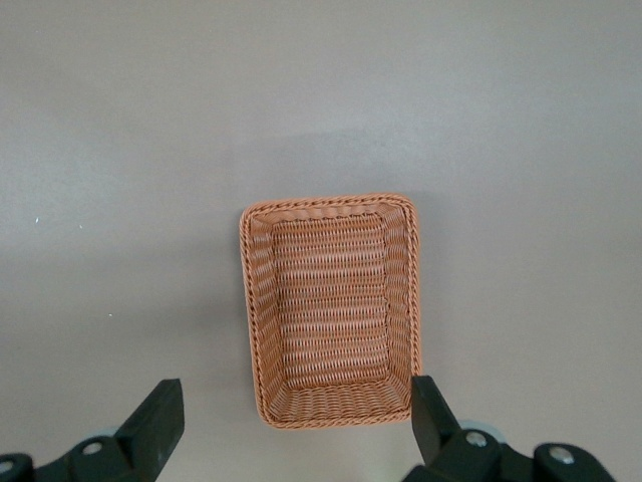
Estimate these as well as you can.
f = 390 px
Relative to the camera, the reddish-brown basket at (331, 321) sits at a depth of twenty-four inches.
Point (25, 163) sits twenty-three inches from the camera.
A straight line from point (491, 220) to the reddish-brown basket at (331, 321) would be eleven inches long.
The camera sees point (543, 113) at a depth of twenty-two inches.
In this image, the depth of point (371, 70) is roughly twenty-two inches.
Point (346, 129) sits twenty-two inches from the camera.
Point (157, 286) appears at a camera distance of twenty-four inches.
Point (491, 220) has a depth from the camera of twenty-three inches.
